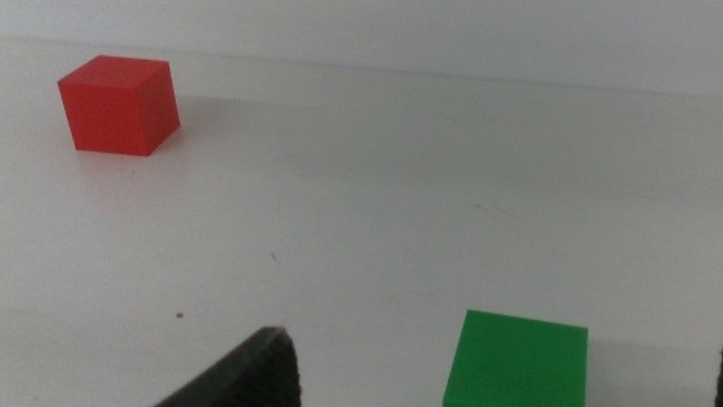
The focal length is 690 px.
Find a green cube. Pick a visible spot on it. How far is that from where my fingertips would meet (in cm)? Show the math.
Where the fingertips would meet: pixel (507, 379), depth ≈ 11.9 cm
Green cube: pixel (514, 390), depth ≈ 24.9 cm
Ahead = object depth − fingertip depth = 24.9 − 11.9 = 13.0 cm
Right of the fingertips ≈ 1.0 cm
Down from the fingertips ≈ 3.9 cm
Straight-line distance = √(ahead² + right² + down²) = √(13.0² + 1.0² + 3.9²) = 13.6 cm
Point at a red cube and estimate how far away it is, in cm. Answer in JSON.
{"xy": [116, 91], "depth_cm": 46.2}
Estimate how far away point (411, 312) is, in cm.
35.6
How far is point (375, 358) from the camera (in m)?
0.33
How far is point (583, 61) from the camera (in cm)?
62.4
